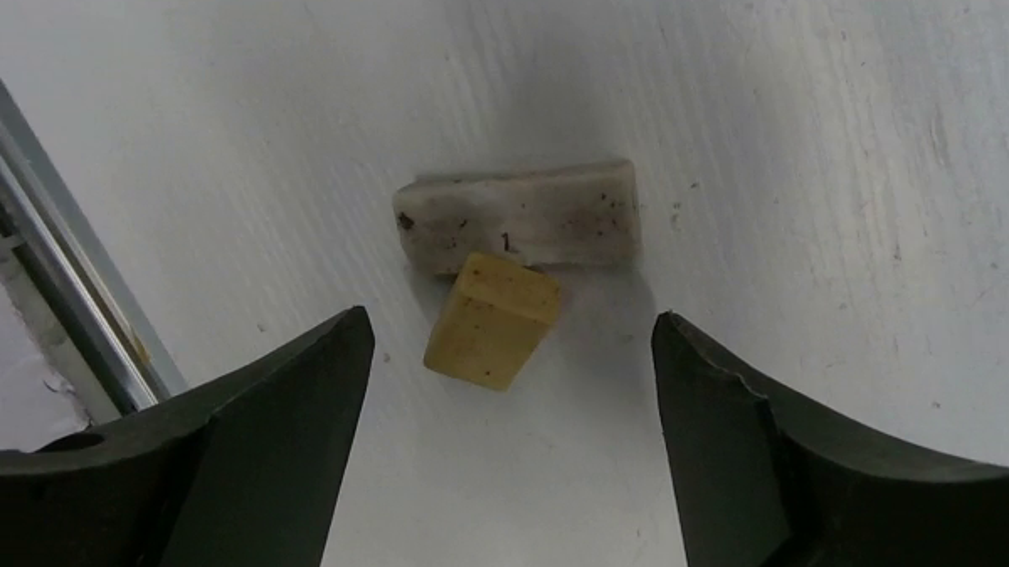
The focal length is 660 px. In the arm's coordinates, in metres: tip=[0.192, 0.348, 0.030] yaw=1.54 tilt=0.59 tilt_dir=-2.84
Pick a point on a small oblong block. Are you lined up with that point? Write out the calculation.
Small oblong block: pixel (518, 216)
Where the gripper would land: (510, 327)
Gap right in the image ≈ 0.001 m
Gap up in the image ≈ 0.025 m
Image right, in the arm's axes = (cos(yaw), sin(yaw)) = (cos(1.54), sin(1.54)) = (0.031, 1.000)
Image up, in the arm's axes = (-sin(yaw), cos(yaw)) = (-1.000, 0.031)
Move = gap right · image right + gap up · image up = 0.001 · (0.031, 1.000) + 0.025 · (-1.000, 0.031) = (-0.025, 0.002) m
New position = tip + move = (0.192, 0.348) + (-0.025, 0.002) = (0.167, 0.350) m
Distance to move = √((-0.025)² + 0.002²) = 0.025 m
Lined up (within 0.02 m)? 0.025 ≥ 0.02, so no
